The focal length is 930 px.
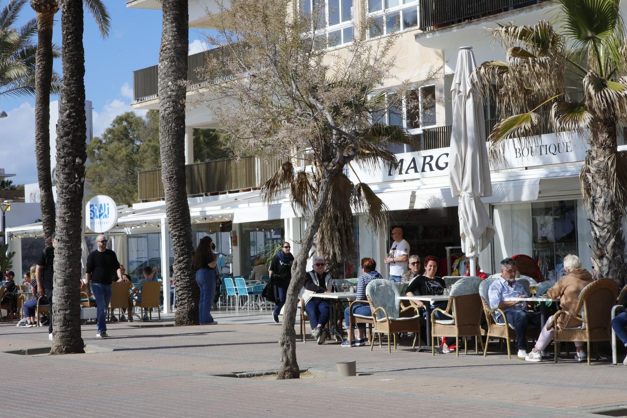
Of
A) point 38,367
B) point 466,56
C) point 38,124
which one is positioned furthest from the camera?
point 38,124

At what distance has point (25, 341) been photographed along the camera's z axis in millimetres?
15822

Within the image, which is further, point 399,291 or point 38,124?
point 38,124

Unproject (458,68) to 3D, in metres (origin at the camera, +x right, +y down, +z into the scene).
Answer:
(2.21, -2.14, 14.21)

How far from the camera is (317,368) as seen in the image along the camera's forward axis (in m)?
10.9

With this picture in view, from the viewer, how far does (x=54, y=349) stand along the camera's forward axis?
44.7 ft

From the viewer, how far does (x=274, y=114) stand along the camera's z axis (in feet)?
50.2

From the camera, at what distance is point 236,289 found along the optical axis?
23941mm

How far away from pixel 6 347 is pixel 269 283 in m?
5.63

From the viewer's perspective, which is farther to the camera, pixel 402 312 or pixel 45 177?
pixel 45 177

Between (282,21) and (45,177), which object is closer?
(282,21)

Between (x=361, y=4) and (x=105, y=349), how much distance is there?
999cm

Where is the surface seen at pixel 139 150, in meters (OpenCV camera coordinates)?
(-11.75, -3.94, 62.25)

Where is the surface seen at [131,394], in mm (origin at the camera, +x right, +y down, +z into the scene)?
(-1812, 1840, 9200)

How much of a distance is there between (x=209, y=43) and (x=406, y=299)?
19.6ft

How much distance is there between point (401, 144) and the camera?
19762mm

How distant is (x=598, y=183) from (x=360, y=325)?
13.5ft

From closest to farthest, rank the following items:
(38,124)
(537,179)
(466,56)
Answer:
(466,56) → (537,179) → (38,124)

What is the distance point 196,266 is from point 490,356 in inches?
280

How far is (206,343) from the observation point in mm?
14828

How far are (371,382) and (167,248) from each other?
13569 millimetres

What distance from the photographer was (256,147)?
16.6m

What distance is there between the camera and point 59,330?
1361 cm
